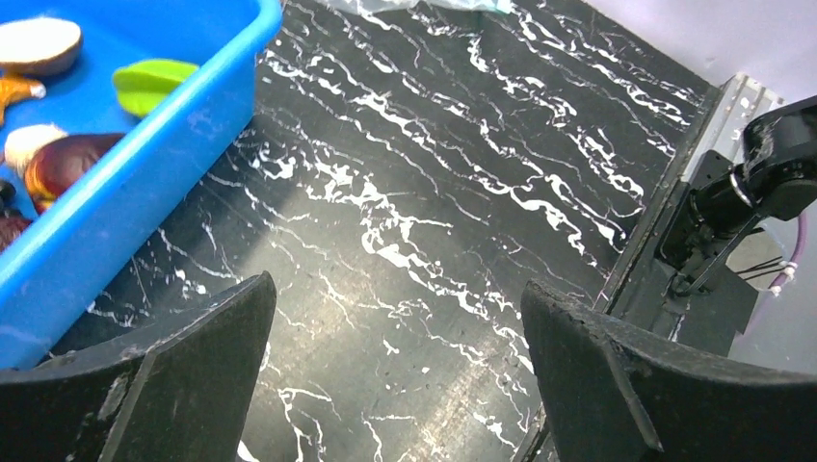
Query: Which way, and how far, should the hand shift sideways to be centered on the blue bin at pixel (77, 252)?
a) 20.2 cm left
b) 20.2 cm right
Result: a) 20.2 cm left
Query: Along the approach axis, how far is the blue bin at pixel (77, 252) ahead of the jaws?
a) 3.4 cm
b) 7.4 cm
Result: b) 7.4 cm
